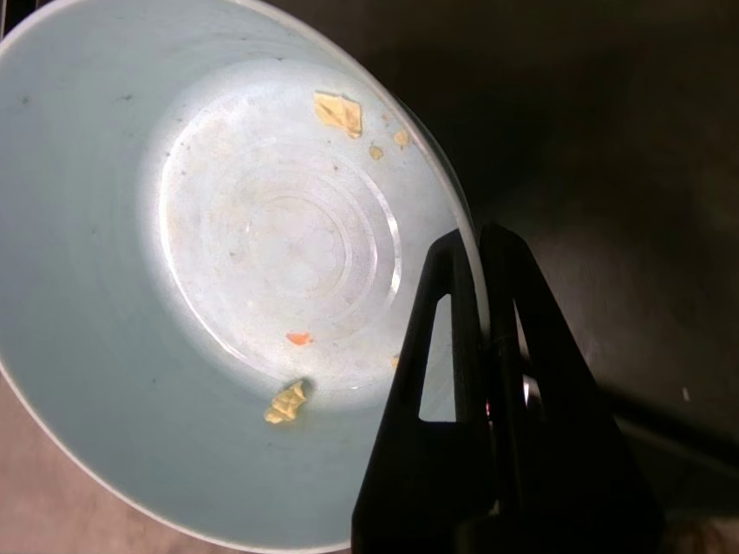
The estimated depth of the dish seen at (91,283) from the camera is 7 in.
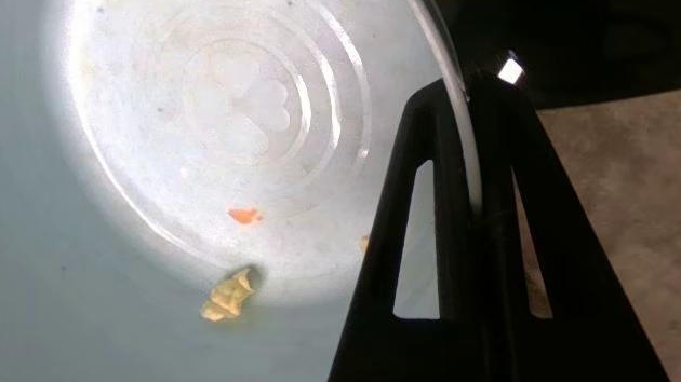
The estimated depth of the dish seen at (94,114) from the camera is 7 in.
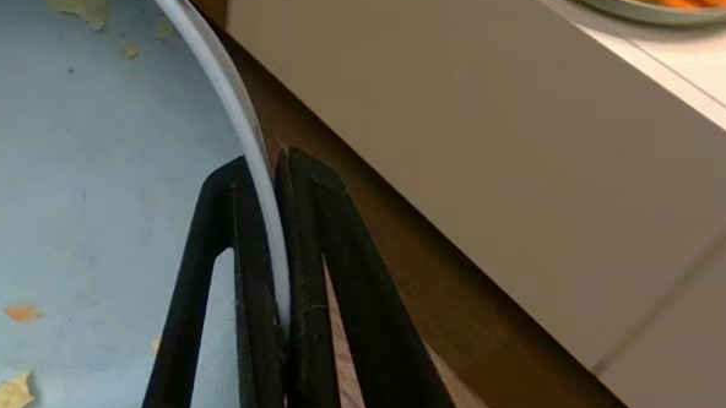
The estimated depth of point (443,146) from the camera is 32 in.
